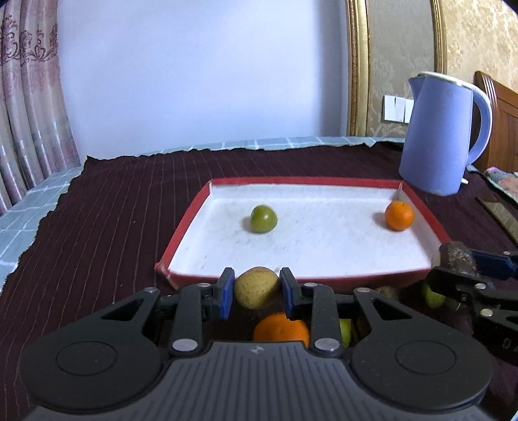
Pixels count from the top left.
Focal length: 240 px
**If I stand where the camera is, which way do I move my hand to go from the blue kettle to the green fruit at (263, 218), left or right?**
left

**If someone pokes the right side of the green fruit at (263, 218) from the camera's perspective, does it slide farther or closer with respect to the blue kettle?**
farther

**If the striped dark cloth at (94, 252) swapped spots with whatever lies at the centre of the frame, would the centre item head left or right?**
left

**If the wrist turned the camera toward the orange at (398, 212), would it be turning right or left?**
right

